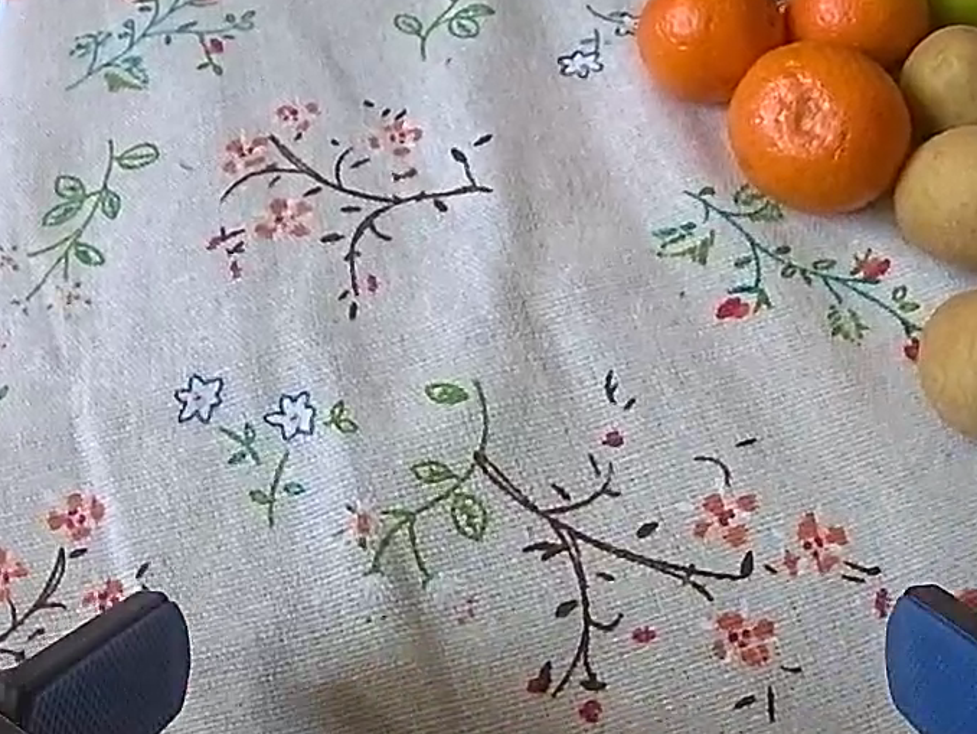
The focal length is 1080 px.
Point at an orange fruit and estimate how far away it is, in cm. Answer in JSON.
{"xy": [823, 134], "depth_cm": 18.5}
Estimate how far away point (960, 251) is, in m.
0.185
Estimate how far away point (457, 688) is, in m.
0.162
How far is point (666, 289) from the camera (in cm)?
19.7
